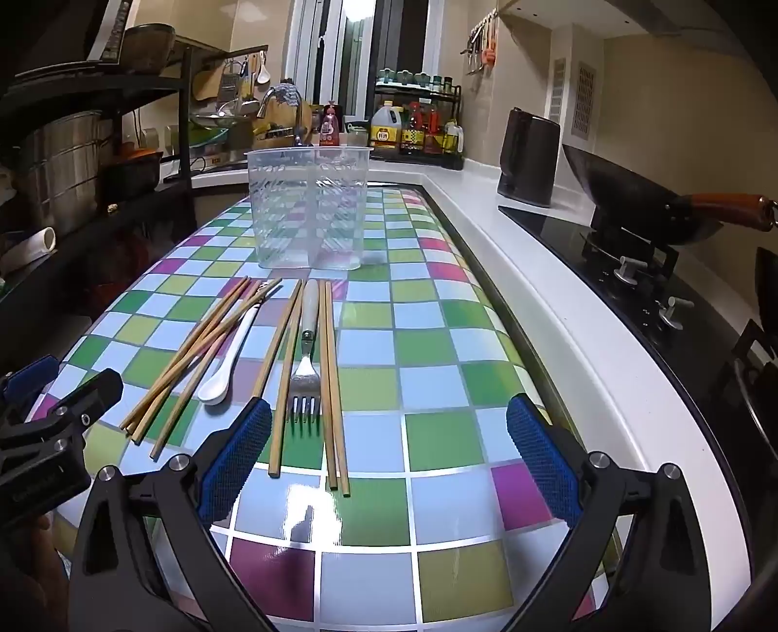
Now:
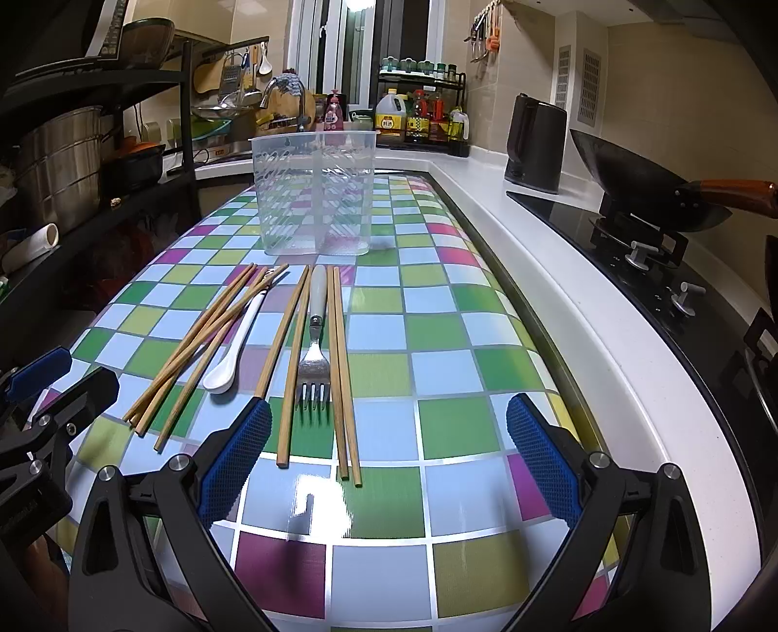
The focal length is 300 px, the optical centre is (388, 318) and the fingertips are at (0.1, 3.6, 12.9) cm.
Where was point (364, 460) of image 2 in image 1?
[353, 471]
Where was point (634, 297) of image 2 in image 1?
[622, 312]
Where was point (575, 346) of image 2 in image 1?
[560, 362]
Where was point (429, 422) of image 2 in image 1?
[416, 435]
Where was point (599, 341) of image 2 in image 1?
[583, 357]
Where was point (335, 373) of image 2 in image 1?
[326, 386]
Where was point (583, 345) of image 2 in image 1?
[567, 361]
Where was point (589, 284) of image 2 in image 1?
[577, 300]
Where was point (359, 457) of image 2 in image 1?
[347, 468]
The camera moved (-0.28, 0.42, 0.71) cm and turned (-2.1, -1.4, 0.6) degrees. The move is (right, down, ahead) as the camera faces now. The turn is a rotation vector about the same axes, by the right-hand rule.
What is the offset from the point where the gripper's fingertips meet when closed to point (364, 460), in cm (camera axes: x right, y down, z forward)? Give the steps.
Match in image 1: (353, 471)
Lens distortion: too large to triangulate
Depth ≈ 16.1 cm
Right of the camera ≈ -1.4 cm
Down from the camera ≈ 8.3 cm
Offset = (right, down, depth) − fingertips = (-1.4, 8.3, 16.1) − (0.1, 3.6, 12.9) = (-1.5, 4.7, 3.2) cm
Would the fingertips close on that exact spot? no
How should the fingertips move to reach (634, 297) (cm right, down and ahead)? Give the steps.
Match in image 1: (622, 312)
Lens distortion: too large to triangulate
Depth ≈ 22.1 cm
Right of the camera ≈ 24.3 cm
Down from the camera ≈ -2.1 cm
Offset = (right, down, depth) − fingertips = (24.3, -2.1, 22.1) − (0.1, 3.6, 12.9) = (24.2, -5.7, 9.2) cm
Would the fingertips close on that exact spot? no
